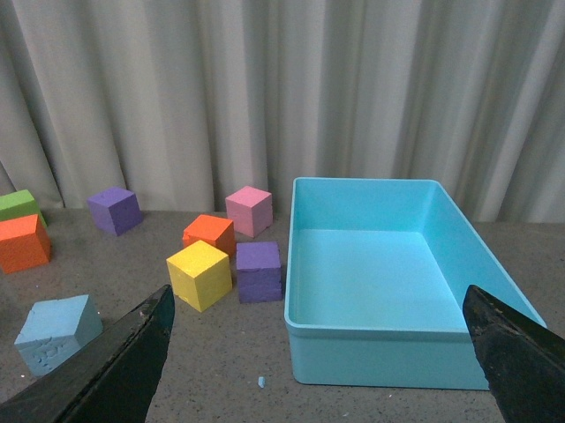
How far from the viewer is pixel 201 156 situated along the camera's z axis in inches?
26.22

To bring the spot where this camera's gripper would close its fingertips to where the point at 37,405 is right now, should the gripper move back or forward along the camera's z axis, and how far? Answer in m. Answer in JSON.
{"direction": "back", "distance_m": 0.042}

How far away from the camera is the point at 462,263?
1.552 feet

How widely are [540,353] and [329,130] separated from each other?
603 millimetres

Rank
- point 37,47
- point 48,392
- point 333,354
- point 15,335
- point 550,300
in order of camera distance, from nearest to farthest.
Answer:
point 48,392
point 333,354
point 15,335
point 550,300
point 37,47

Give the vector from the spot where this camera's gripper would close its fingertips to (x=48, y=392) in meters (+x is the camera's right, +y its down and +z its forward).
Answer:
(-0.049, 0.009, -0.039)

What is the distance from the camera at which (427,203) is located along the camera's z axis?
599mm

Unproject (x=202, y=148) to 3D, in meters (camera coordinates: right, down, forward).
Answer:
(-0.151, -0.127, 0.661)

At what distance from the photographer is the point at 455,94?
24.00 inches

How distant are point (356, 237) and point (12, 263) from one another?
55.5 centimetres

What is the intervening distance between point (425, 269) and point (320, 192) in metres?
0.209

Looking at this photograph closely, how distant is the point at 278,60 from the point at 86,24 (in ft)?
1.031

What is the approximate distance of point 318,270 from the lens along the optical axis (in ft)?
1.765

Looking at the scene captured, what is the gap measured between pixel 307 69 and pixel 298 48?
0.037 m

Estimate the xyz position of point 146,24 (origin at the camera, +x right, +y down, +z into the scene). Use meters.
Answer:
(-0.211, -0.296, 0.538)

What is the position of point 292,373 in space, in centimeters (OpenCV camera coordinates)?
(1.1, 17.5, 38.9)

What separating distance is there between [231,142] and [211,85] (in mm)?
106

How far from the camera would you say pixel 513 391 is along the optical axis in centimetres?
8.1

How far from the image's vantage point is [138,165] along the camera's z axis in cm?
69.0

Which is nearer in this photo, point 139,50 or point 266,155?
point 139,50

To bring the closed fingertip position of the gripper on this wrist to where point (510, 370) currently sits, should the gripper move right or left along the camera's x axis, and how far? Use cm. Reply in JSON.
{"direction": "right", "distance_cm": 4.5}

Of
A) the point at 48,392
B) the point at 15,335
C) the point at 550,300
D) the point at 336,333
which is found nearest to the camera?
the point at 48,392

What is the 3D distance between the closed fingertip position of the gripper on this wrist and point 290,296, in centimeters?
27.7

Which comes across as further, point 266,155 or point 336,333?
point 266,155

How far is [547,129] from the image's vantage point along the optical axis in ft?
2.053

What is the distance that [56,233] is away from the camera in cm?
64.5

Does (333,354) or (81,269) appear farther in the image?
(81,269)
